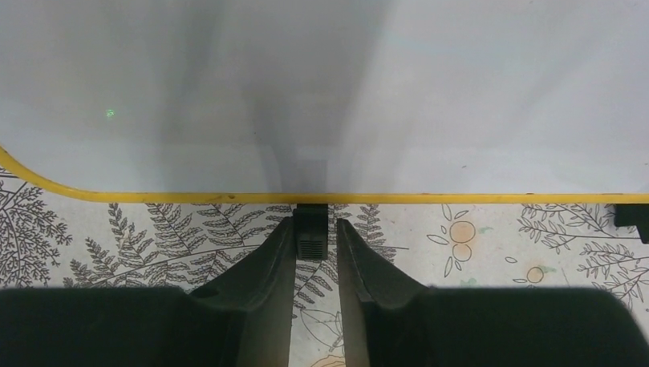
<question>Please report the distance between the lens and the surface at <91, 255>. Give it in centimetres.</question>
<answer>15.4 cm</answer>
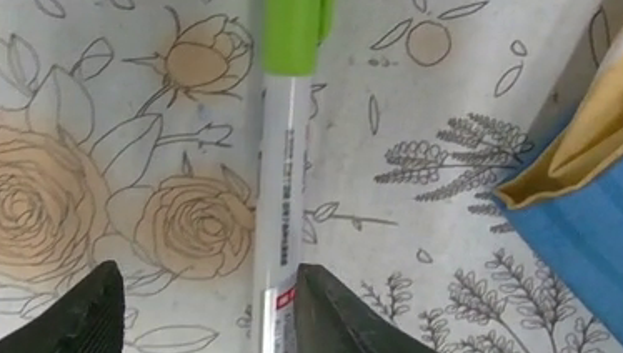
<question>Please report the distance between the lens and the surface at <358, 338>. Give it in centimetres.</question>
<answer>10.0 cm</answer>
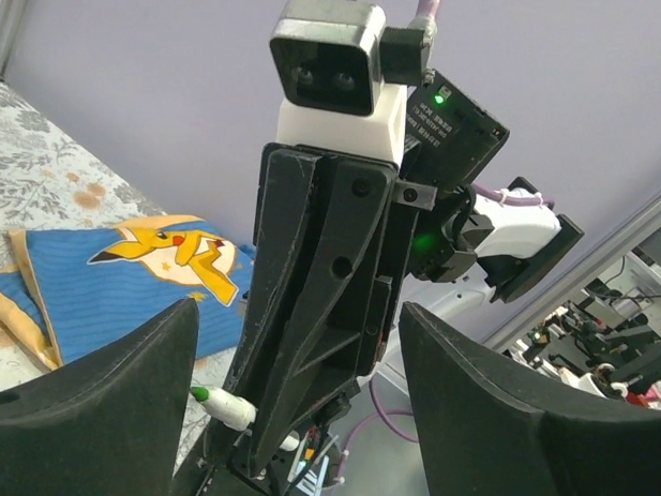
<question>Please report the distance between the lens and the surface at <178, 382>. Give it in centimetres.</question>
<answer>12.3 cm</answer>
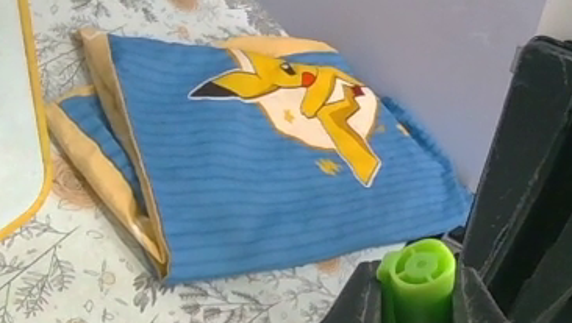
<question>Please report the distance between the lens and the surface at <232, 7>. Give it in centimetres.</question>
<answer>76.9 cm</answer>
